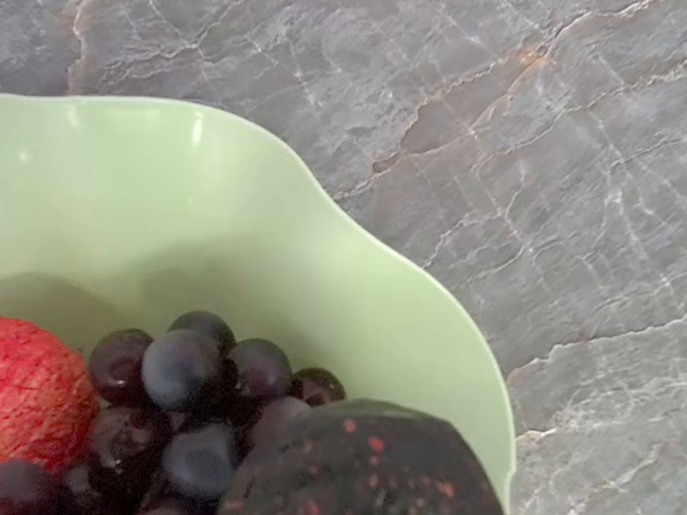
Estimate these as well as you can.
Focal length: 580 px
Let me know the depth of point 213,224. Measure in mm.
153
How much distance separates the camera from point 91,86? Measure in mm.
220
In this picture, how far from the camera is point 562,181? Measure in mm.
208
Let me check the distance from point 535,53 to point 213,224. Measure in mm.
138
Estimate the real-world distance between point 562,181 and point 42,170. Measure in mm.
163
